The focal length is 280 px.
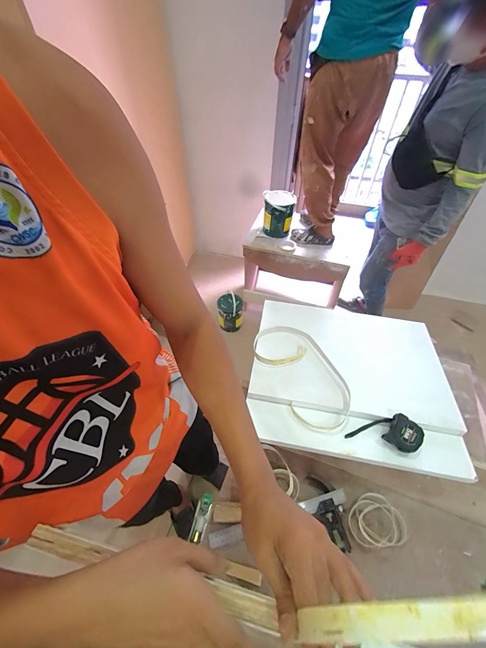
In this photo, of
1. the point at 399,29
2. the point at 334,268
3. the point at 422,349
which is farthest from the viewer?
the point at 334,268

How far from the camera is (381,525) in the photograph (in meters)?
0.619

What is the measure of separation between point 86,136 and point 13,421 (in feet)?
0.764

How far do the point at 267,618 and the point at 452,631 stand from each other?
6.14 inches

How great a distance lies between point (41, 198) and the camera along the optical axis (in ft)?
0.622

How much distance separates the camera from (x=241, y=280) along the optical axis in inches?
84.41

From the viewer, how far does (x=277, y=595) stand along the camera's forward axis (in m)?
0.261

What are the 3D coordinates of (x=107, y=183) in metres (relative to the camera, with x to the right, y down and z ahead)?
(-0.104, -0.108, 0.213)

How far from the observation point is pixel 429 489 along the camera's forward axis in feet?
2.058

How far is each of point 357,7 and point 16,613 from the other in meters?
1.549

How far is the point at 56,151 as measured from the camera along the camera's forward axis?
0.186 metres

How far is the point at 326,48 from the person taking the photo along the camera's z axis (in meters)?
1.020

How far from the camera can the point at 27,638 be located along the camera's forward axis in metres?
0.222

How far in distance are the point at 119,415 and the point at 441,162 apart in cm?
142.3

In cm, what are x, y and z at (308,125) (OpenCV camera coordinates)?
(29.4, -89.6, 125.3)

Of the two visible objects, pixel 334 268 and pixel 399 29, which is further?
pixel 334 268

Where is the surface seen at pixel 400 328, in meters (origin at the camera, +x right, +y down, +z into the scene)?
(0.482, 0.014, 0.852)

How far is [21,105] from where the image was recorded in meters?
0.169

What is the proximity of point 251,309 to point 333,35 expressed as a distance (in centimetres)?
141.0

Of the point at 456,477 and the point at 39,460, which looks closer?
the point at 39,460

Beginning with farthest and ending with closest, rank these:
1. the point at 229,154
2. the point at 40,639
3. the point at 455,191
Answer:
the point at 229,154 → the point at 455,191 → the point at 40,639

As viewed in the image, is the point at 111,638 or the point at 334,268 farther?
the point at 334,268

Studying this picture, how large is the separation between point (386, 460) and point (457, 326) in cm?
180.7
